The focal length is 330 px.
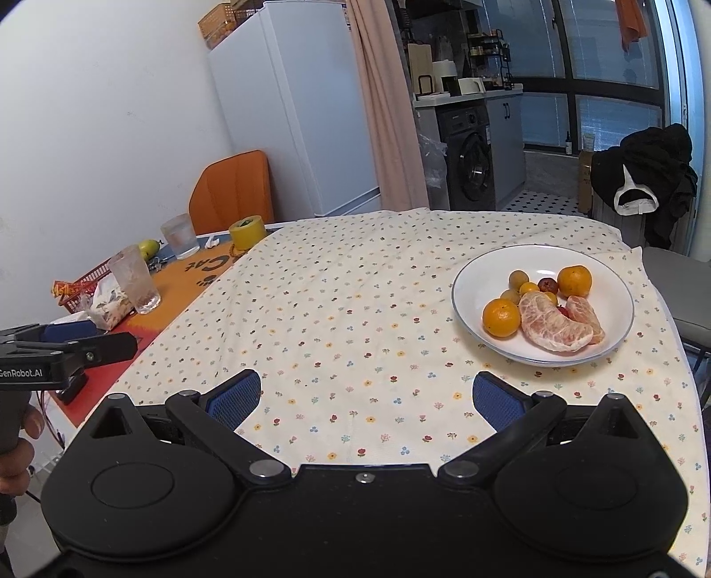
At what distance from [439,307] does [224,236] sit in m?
0.628

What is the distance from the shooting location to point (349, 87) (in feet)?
3.662

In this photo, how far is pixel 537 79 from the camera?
79.12 inches

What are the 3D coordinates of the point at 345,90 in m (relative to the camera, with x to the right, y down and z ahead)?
(-0.075, -0.785, 1.109)

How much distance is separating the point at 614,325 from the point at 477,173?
73.17 inches

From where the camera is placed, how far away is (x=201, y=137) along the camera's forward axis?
125.1cm

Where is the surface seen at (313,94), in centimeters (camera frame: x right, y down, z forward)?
(-18.6, -70.9, 101.8)

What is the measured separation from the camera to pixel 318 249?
60.2cm

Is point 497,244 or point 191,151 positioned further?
point 191,151

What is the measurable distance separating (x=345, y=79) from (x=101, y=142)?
103.8 cm

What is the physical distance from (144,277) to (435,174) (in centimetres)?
140.8

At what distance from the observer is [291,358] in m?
0.371

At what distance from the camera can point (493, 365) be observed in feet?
0.991

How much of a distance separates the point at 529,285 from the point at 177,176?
4.746 ft

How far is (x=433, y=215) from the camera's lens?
2.004 feet

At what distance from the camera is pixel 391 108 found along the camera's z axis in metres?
1.222

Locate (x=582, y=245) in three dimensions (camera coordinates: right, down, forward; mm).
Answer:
(337, -76, 432)

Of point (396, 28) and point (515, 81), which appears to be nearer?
point (396, 28)

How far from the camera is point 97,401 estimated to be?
36.5 cm

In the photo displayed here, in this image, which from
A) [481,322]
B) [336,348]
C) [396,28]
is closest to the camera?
[481,322]

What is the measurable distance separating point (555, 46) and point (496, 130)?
3.348ft

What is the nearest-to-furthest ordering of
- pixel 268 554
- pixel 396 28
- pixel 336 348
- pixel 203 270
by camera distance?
pixel 268 554
pixel 336 348
pixel 203 270
pixel 396 28

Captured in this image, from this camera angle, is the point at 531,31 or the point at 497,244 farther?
the point at 531,31
